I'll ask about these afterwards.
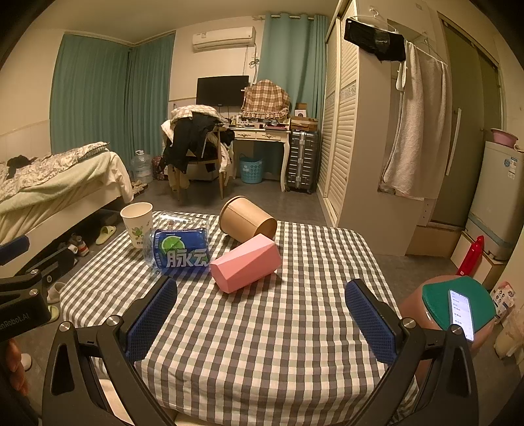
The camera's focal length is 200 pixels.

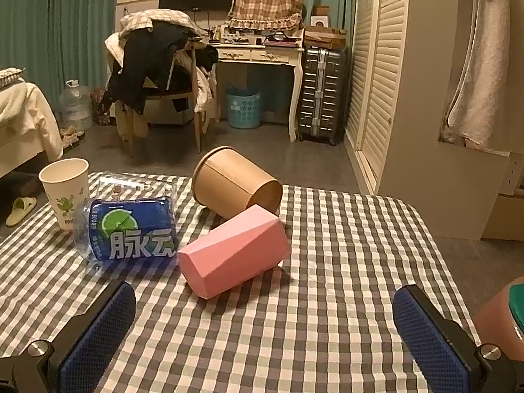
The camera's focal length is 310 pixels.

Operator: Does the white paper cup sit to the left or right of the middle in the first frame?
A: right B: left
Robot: B: left
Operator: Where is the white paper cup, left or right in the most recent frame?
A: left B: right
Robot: A: left
